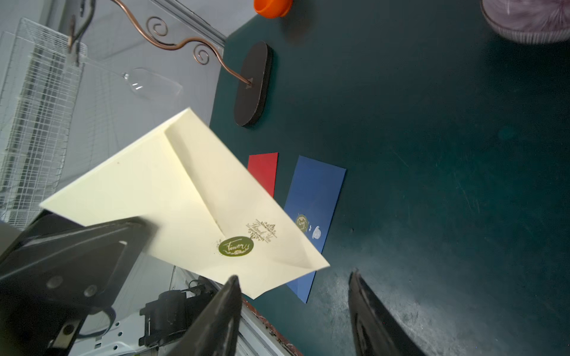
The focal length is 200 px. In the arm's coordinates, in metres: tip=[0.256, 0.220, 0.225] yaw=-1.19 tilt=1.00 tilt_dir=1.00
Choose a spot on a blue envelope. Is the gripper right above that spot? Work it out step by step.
Blue envelope: at (317, 177)
Where the gripper would land: (407, 259)
Gap right in the picture: about -0.126 m
Gap up in the picture: about 0.121 m
Picture right, in the arm's axes = (cos(yaw), sin(yaw)) = (cos(-1.19), sin(-1.19)) = (0.372, -0.928)
Picture up, in the arm's axes = (-sin(yaw), cos(yaw)) = (0.928, 0.372)
Move = gap right * picture right + gap up * picture up = -0.126 * (0.372, -0.928) + 0.121 * (0.928, 0.372) = (0.065, 0.162) m
Target = tip + move = (0.256, 0.220) + (0.065, 0.162) = (0.321, 0.382) m
Distance to move = sqrt(0.065^2 + 0.162^2) = 0.175 m
Lined up (within 0.02 m)? 0.175 >= 0.02, so no
